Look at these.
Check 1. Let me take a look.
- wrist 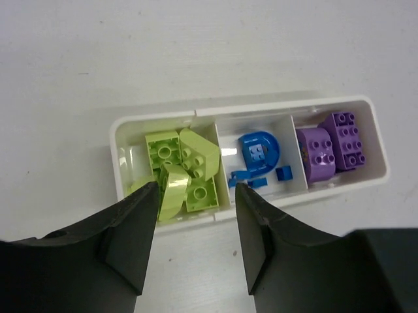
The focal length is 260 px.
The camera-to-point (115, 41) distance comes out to 28.2 cm.
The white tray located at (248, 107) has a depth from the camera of 24.0 cm.
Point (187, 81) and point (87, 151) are 13.4 cm apart.
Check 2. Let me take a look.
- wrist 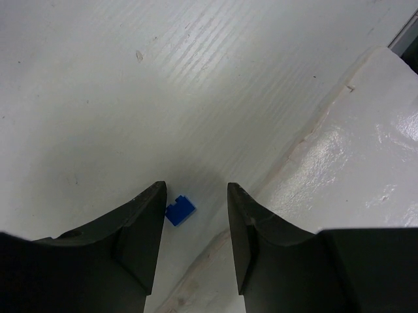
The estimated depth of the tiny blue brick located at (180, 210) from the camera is 15.1 cm.
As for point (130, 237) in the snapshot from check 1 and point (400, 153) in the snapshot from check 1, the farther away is point (400, 153) in the snapshot from check 1.
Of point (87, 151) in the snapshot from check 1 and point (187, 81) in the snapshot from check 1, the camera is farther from point (187, 81) in the snapshot from check 1.
